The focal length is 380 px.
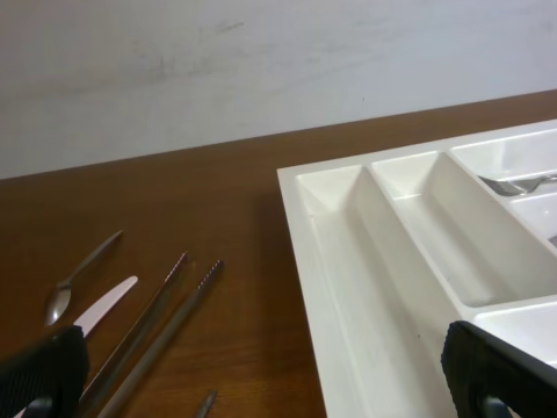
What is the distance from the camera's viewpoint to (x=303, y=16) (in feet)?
1.74

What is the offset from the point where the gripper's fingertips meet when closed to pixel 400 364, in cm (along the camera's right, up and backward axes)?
(8.9, -7.4, -16.9)

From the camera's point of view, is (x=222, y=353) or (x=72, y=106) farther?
(x=72, y=106)

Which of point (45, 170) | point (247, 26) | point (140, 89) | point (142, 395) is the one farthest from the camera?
point (45, 170)

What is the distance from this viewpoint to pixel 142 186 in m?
0.54

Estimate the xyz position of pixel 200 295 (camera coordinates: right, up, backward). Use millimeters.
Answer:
(-72, -79, -341)

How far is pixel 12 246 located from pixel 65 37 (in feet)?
0.99

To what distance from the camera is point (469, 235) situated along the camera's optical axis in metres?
0.36

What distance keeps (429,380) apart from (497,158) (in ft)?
0.88

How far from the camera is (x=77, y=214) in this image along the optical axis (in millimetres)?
499

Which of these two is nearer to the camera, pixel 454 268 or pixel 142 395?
pixel 142 395

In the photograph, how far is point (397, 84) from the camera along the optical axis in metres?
0.59

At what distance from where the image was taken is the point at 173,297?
344 mm

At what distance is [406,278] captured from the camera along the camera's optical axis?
1.043 ft

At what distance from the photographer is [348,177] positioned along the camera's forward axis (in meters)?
0.39

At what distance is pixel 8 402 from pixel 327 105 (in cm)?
58.1

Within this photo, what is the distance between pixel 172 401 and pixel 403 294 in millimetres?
196

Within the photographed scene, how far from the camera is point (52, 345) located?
80 millimetres

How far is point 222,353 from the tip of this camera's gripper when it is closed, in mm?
213

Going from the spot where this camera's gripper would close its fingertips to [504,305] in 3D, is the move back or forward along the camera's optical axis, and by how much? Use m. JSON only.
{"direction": "forward", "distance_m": 0.139}

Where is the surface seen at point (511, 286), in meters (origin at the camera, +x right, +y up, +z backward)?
(0.186, -0.062, -0.304)

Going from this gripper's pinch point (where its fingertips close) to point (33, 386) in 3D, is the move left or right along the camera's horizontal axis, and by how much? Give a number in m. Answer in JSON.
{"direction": "left", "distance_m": 0.045}

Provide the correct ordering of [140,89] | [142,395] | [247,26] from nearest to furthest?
[142,395], [247,26], [140,89]

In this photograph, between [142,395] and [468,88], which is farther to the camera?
[468,88]

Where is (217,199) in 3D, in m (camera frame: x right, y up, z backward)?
(-0.078, 0.013, -0.478)

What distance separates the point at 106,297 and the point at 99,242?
4.15 inches

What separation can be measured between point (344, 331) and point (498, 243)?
154 millimetres
